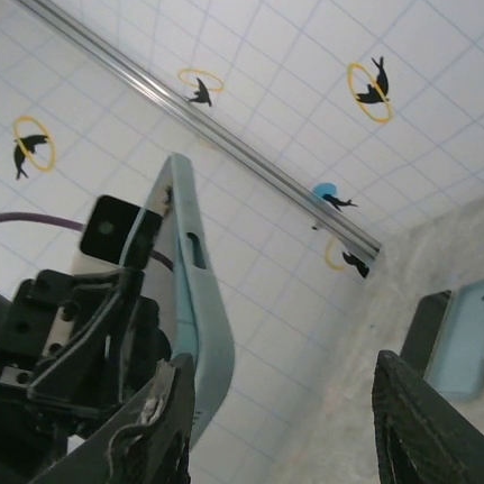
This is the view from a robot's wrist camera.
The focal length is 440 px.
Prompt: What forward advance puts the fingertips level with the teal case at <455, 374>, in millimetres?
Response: about 283 millimetres

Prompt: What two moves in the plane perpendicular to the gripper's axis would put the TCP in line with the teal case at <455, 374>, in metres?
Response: right: 0.189 metres, down: 0.291 metres

